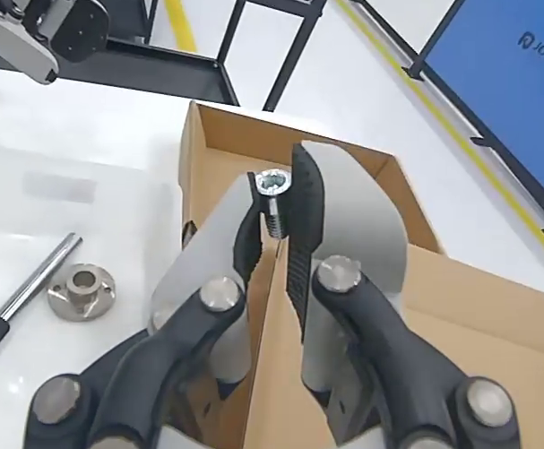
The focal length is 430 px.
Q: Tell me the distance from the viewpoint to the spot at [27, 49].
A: It's roughly 32.0 cm from the lens.
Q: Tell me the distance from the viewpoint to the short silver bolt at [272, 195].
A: It's roughly 11.0 cm from the lens.
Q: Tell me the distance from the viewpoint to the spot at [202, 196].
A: It's roughly 51.7 cm from the lens.
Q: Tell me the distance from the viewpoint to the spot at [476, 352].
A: It's roughly 39.4 cm from the lens.
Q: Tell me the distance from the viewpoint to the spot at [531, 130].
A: It's roughly 206.1 cm from the lens.
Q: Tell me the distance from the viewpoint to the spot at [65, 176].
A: It's roughly 46.0 cm from the lens.
